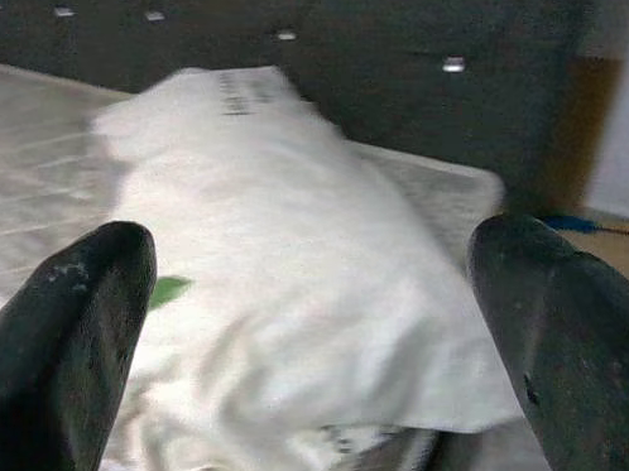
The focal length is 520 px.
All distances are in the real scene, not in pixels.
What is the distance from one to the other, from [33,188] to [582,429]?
88.3 cm

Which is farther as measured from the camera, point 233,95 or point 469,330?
point 233,95

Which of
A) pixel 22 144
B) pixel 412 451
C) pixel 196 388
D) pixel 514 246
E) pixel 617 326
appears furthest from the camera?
pixel 22 144

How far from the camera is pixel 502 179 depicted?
0.75 metres

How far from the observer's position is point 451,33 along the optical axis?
66.0cm

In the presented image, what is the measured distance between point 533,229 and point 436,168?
2.323 feet

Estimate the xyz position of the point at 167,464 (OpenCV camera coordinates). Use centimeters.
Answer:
(-12.1, 18.7, 42.0)

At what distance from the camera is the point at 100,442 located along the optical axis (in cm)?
7.6

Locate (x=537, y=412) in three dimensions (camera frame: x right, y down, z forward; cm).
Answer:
(3.5, 2.8, 8.5)

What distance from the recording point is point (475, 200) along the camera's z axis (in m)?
0.72

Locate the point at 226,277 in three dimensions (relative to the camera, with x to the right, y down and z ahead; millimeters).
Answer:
(-75, 36, 436)

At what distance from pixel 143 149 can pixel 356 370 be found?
358 millimetres

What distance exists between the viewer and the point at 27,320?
2.45 inches

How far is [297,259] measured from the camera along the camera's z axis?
1.469ft

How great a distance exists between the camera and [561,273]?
0.250 ft

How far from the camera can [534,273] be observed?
81 mm

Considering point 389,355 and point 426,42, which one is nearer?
point 389,355

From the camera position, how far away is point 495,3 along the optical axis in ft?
2.02

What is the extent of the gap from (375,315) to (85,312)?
1.255 ft

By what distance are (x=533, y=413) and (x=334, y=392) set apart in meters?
0.35

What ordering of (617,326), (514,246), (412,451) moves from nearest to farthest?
1. (617,326)
2. (514,246)
3. (412,451)

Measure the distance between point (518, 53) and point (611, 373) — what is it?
65.7 cm
